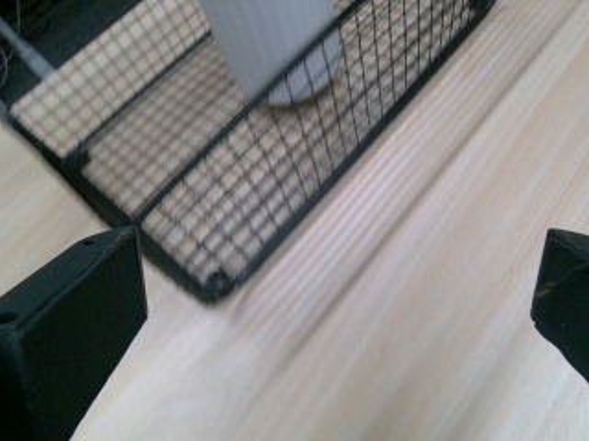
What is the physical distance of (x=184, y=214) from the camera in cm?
27.3

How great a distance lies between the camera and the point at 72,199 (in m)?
0.311

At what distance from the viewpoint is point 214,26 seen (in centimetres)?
24.7

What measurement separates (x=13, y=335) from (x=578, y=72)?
1.072 feet

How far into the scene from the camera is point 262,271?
0.796ft

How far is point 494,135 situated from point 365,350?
0.522ft

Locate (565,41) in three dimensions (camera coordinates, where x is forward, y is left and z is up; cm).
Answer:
(27.6, -19.2, 12.7)

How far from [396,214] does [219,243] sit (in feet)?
0.367

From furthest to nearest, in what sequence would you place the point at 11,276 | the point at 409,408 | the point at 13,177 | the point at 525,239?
the point at 13,177, the point at 11,276, the point at 525,239, the point at 409,408

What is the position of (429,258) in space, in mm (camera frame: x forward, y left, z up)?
(222, -76, -21)

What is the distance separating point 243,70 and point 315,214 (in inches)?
4.21

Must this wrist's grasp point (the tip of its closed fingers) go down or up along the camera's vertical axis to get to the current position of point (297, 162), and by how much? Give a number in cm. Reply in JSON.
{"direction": "up", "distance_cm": 4.7}

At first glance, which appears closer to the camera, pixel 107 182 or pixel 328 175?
pixel 328 175

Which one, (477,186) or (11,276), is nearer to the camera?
(477,186)

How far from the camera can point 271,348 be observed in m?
0.218

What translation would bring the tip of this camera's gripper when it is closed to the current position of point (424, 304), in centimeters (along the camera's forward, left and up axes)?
(9.7, -5.7, -3.7)

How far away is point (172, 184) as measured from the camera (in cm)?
16.2

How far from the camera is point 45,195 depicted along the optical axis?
32.0cm

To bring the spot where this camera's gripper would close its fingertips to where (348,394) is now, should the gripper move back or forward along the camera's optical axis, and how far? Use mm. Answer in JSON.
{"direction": "forward", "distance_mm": 85}

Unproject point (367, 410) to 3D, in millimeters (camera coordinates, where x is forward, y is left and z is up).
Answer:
(192, -35, -92)

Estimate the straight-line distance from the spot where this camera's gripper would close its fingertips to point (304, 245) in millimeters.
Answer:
131

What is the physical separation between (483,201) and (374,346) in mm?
106

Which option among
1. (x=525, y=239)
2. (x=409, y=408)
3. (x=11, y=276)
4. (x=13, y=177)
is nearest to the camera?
(x=409, y=408)

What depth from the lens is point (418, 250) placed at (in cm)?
22.5

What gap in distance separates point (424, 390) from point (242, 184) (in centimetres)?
16.9

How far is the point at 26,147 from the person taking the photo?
0.356 metres

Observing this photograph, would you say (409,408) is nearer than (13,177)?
Yes
